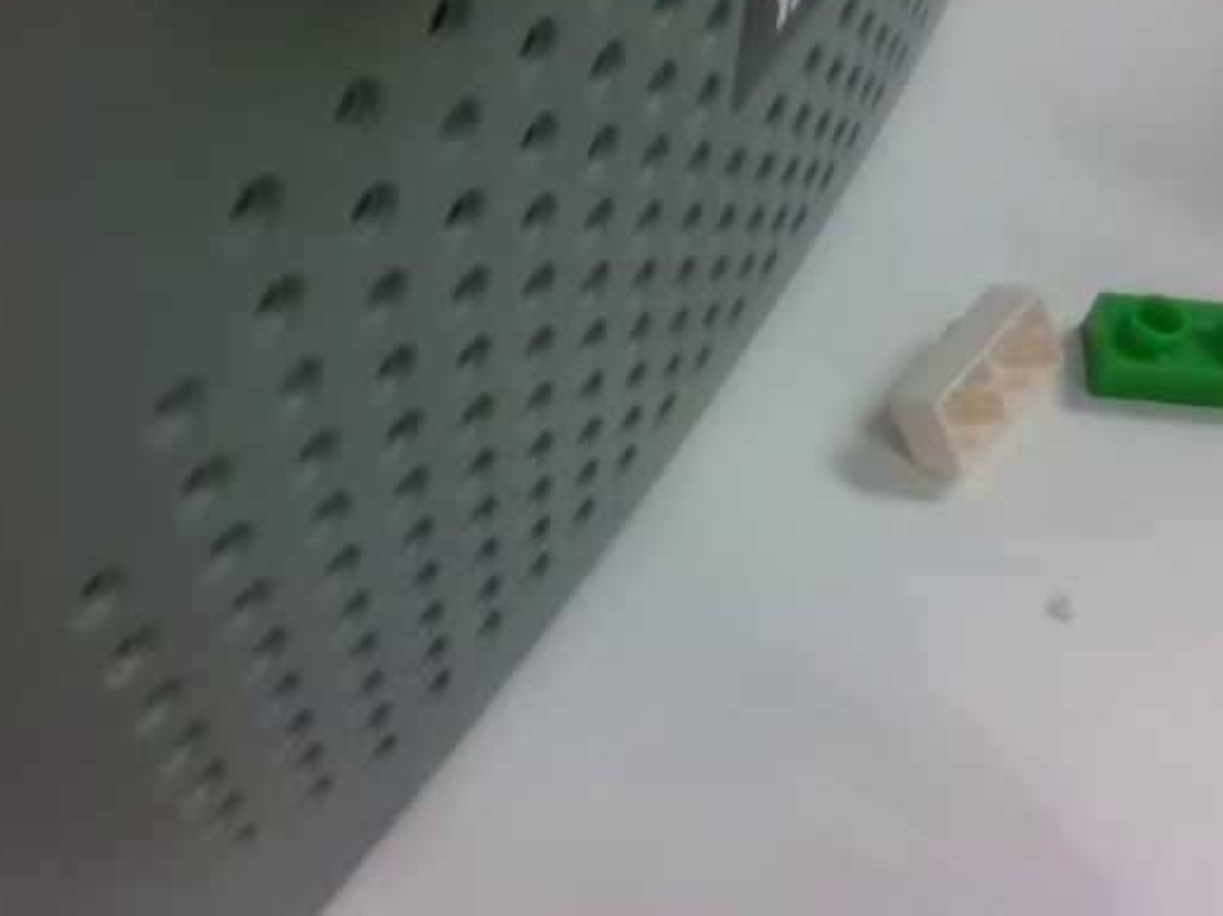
To give the green block at (1172, 350) more sideways clearance from the white block at (973, 388), which way should the green block at (1172, 350) be slid in the image, left or right?
Options: right | left
right
Would nudging the camera rightward bring the white block at (973, 388) closer to the middle of the view?
Options: no | yes
yes
